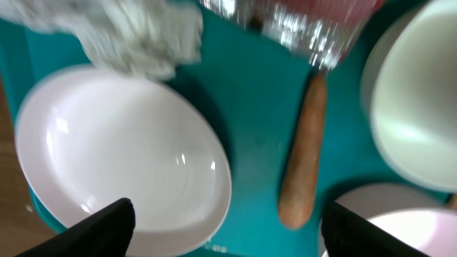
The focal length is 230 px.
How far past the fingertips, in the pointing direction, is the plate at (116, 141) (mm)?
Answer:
110
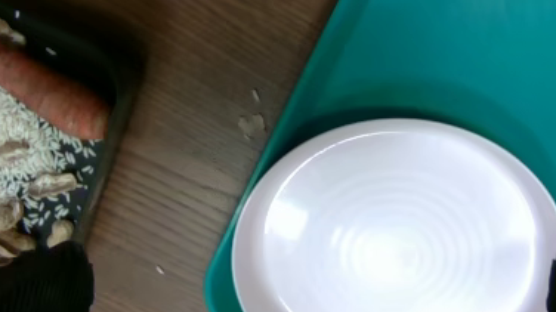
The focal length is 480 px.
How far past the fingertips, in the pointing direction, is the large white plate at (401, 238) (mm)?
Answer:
149
